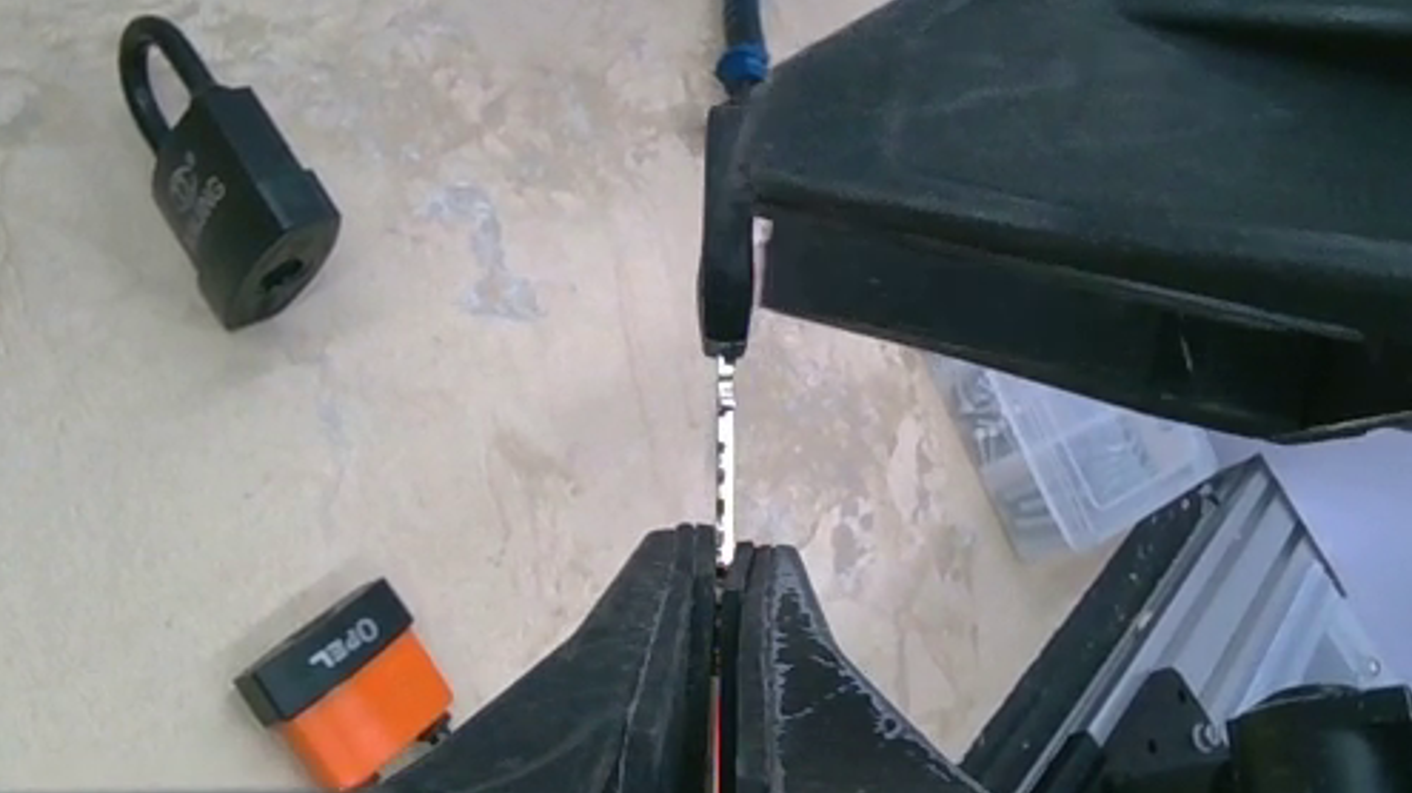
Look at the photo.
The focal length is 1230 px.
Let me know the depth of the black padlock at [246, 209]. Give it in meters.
~0.332 meters
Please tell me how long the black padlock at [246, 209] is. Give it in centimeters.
~8.9 centimeters
